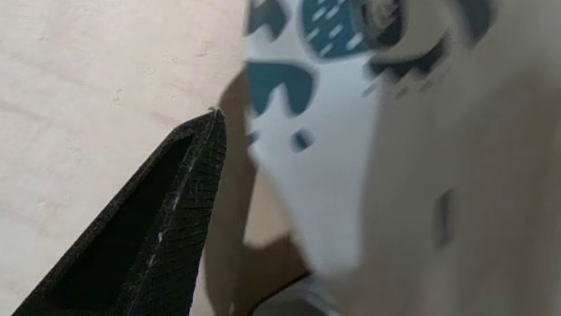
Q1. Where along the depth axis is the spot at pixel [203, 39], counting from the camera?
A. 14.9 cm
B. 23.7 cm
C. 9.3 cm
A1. B

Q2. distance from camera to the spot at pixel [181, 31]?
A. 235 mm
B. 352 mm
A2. A

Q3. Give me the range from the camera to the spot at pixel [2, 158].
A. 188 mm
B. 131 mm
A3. A

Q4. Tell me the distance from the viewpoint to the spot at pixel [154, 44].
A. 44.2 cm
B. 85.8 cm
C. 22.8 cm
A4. C

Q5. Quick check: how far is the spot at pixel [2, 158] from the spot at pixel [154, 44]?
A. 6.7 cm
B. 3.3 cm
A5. A

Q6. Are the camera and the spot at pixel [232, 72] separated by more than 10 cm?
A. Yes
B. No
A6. A

